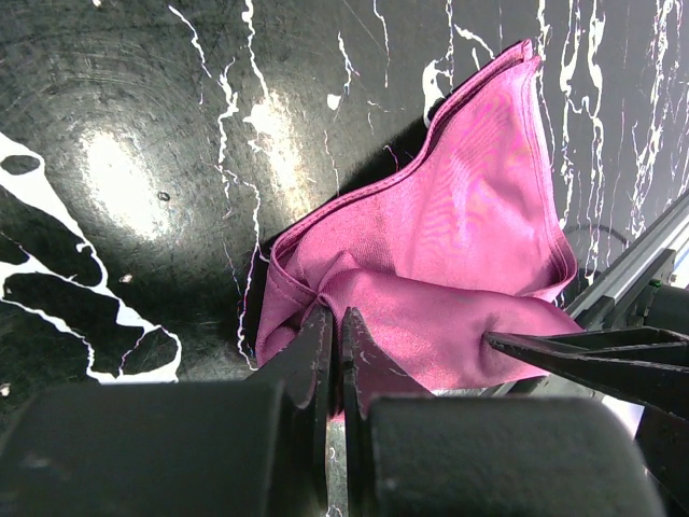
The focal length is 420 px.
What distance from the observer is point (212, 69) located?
0.123 metres

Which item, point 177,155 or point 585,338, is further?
point 585,338

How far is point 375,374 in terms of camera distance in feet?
0.297

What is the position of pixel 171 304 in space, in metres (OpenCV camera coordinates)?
(-0.054, 0.013, 0.130)

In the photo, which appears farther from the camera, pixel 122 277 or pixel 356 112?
pixel 356 112

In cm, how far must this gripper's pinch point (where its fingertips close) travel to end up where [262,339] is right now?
2.9

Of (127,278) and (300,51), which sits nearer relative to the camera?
(127,278)

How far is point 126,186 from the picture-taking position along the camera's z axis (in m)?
0.115

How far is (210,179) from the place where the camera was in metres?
0.129

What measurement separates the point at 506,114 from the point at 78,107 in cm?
19.4

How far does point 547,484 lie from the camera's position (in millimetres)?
30

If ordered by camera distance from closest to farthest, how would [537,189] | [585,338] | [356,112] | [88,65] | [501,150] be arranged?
[88,65]
[356,112]
[585,338]
[501,150]
[537,189]

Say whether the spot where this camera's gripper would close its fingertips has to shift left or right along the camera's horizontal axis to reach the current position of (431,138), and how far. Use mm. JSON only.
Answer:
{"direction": "right", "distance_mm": 40}

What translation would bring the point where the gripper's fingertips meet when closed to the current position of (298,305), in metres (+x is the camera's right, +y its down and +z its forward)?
(-0.015, -0.004, 0.001)

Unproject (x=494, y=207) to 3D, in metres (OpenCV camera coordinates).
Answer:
(0.082, -0.031, 0.232)

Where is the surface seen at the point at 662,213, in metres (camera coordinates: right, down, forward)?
(0.362, -0.056, 0.474)

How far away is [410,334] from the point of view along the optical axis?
0.168 metres

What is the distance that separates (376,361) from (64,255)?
0.279 ft

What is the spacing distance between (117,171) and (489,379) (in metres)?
0.175

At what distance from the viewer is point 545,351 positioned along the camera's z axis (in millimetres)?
175

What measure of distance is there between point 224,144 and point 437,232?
0.114m

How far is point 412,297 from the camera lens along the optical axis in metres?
0.177

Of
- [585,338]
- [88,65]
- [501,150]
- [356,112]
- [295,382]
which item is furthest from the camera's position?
[501,150]

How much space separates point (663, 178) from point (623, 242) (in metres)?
0.110

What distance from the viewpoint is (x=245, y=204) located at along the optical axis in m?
0.139

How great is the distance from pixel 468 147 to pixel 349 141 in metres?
0.077

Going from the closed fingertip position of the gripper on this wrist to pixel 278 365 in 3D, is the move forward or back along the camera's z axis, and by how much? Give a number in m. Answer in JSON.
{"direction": "back", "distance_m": 0.059}
